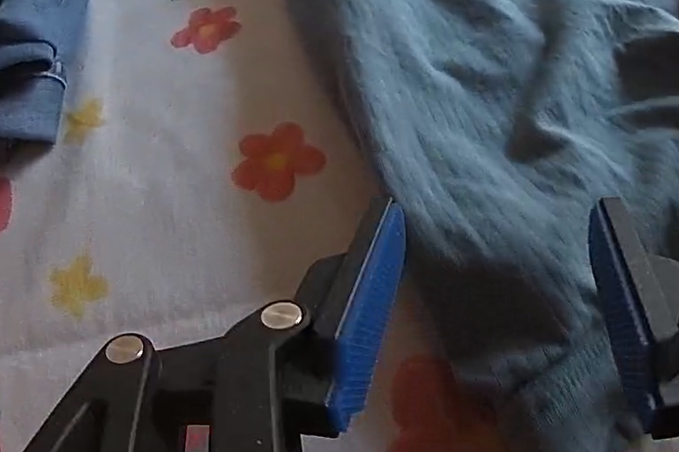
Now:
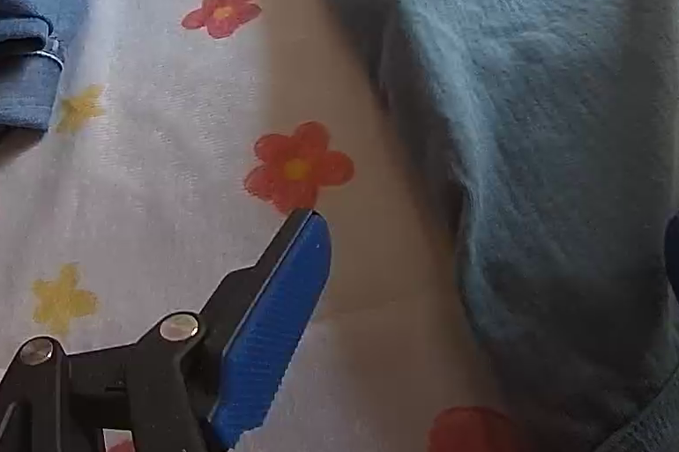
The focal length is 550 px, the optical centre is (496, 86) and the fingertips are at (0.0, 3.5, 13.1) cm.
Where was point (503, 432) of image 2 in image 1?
[454, 378]
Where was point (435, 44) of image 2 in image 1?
[388, 51]
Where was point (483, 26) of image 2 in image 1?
[435, 32]
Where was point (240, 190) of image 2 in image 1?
[228, 183]
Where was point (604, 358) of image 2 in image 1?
[522, 322]
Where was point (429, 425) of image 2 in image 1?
[393, 372]
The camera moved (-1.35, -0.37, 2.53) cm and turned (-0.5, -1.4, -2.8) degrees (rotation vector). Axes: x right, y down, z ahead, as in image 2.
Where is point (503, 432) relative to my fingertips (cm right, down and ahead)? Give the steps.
Same point in image 1: (454, 378)
Lens distortion: too large to triangulate
Depth: about 11.4 cm
Right of the camera: about 0.2 cm
Down from the camera: about 8.4 cm
Offset = (right, down, depth) - fingertips = (0.2, 8.4, 11.4) - (0.0, 3.5, 13.1) = (0.2, 4.9, -1.7) cm
Would the fingertips close on that exact spot? no
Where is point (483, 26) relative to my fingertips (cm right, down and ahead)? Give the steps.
Same point in image 1: (435, 32)
Lens distortion: small
Corrected for the turn = (435, 32) rotated by (0.5, 1.4, 2.8) degrees = (451, 25)
Shift in x = 451 - 483 = -32 px
Pixels from centre = 451 - 496 = -45 px
Depth = (focal length * move right - pixels from centre * move ahead) / shift = (550 * (-1.35) - (-45) * 2.53) / (-32) = (-742.5 - (-113.85)) / (-32) = -628.65 / (-32) = 19.6 cm
Right of the camera = (x - centre x) * depth / focal length = (483 - 496) * 19.6 / 550 = -0.5 cm
Down from the camera = (y - centre y) * depth / focal length = (26 - 86) * 19.6 / 550 = -2.1 cm
Offset = (right, down, depth) - fingertips = (-0.5, -2.1, 19.6) - (0.0, 3.5, 13.1) = (-0.5, -5.6, 6.5) cm
Would the fingertips close on that exact spot? no
